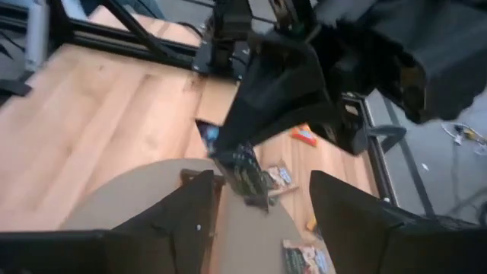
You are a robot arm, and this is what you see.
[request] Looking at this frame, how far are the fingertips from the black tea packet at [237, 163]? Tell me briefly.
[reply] 4.5 cm away.
